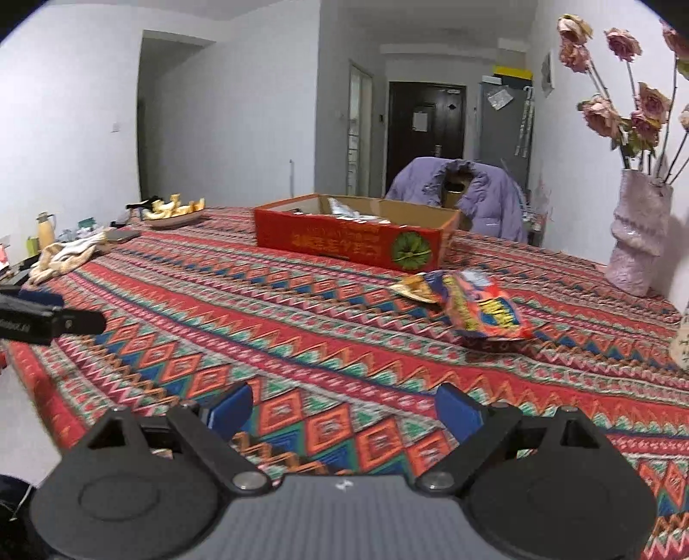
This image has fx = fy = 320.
### Estimate the camera's range to the packet at pixel 416,289. Use cm. Tell me briefly.
Depth: 38.2 cm.

### Where in the image can you see any bag?
482,308

